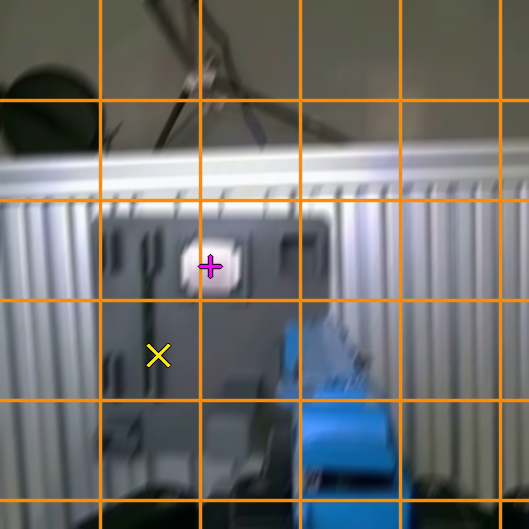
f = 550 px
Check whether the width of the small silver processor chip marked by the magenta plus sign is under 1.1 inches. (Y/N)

N.

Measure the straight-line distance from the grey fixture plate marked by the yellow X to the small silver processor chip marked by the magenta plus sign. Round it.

4 inches.

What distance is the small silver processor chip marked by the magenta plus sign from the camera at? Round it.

19 inches.

